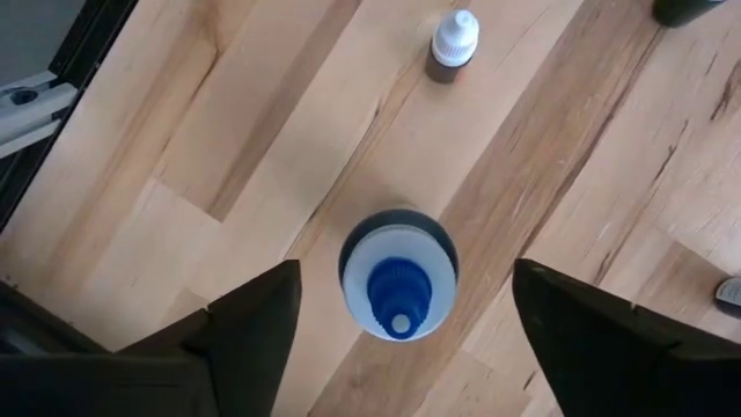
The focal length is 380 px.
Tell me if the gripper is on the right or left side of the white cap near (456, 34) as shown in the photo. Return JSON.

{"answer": "left"}

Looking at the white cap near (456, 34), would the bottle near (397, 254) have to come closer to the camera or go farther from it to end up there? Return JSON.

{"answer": "farther"}

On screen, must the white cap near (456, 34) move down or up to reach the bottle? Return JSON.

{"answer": "down"}

